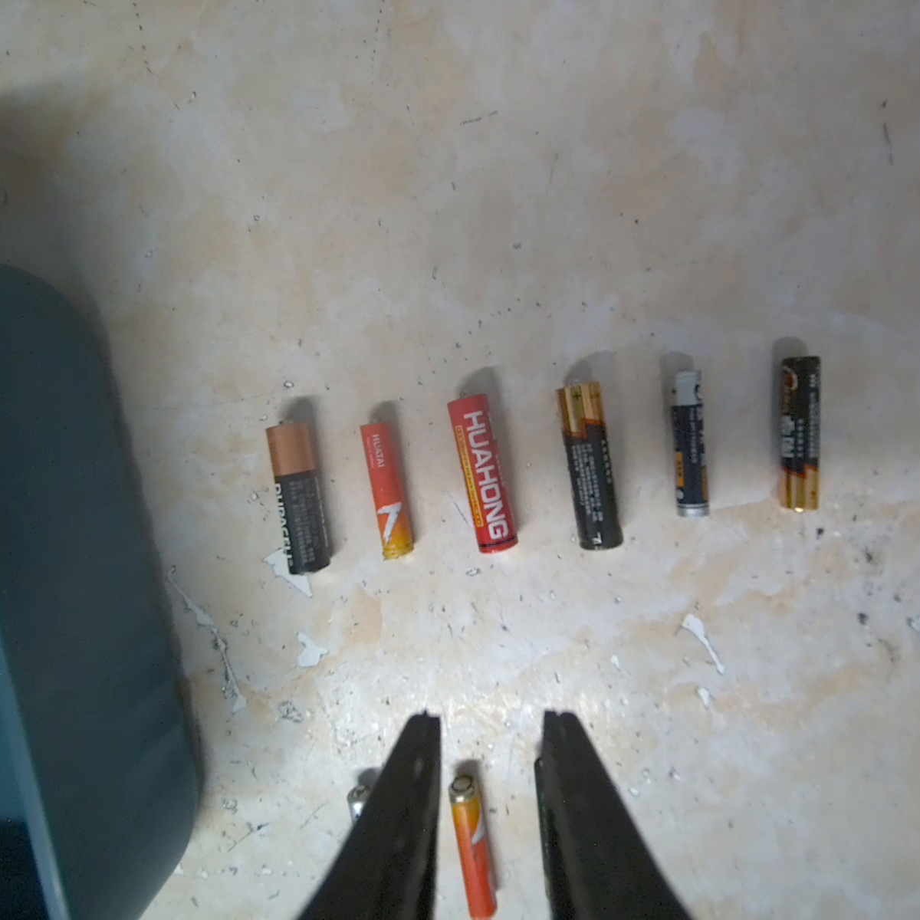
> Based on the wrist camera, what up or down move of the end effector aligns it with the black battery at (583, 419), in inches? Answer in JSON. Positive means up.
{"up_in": 1.0}
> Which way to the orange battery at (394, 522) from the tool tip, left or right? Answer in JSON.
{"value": "left"}
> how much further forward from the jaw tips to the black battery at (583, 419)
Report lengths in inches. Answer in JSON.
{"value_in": 3.3}
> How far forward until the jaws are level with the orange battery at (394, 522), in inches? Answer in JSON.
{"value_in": 3.2}
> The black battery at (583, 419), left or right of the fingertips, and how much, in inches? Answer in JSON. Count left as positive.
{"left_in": -1.2}
